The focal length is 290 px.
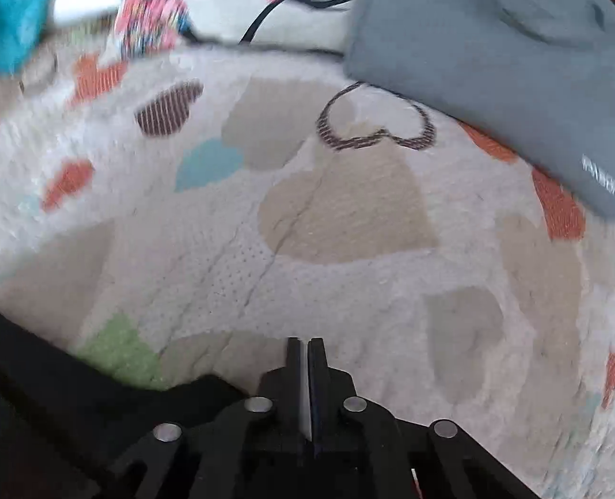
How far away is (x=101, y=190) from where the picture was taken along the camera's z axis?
19.8cm

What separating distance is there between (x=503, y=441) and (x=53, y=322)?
30.3cm

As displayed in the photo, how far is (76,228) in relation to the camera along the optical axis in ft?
0.59

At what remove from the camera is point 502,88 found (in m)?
0.21

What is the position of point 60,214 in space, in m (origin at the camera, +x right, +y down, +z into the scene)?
(-0.215, -0.036, 0.186)

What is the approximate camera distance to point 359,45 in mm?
241

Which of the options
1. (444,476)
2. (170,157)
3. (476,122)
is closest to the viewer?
(444,476)

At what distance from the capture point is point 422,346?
0.14 metres

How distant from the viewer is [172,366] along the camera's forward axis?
135 mm

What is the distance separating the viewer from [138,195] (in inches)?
7.71

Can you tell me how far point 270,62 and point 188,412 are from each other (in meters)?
0.33

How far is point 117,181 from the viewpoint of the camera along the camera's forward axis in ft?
0.67

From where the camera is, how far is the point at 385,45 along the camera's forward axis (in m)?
0.23

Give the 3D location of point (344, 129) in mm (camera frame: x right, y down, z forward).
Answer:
(31, -99, 226)

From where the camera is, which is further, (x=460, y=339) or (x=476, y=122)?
(x=476, y=122)

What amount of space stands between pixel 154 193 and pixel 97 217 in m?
0.05

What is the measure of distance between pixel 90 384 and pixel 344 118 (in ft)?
0.88

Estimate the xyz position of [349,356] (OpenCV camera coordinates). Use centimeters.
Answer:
(2.1, 5.4, 14.0)

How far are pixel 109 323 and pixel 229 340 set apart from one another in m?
0.08

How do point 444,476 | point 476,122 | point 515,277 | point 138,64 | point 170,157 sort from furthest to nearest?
point 138,64 → point 476,122 → point 170,157 → point 515,277 → point 444,476

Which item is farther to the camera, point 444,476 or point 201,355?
point 201,355

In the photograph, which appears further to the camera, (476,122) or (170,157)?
(476,122)

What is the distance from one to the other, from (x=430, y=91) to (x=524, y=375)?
0.856 feet
